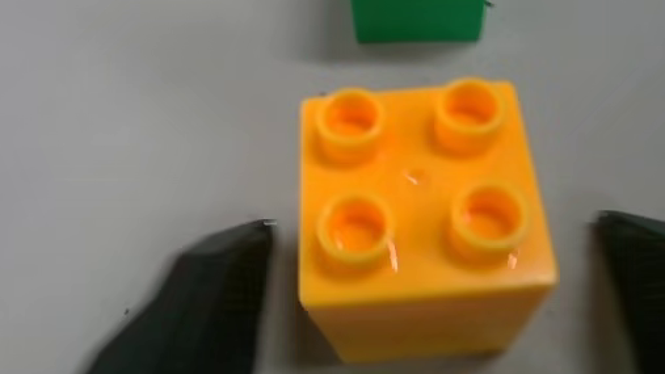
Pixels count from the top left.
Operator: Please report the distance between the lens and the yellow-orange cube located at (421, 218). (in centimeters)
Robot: Roughly 7.5cm from the viewpoint.
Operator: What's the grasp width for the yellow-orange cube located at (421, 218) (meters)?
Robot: 0.036m or so.
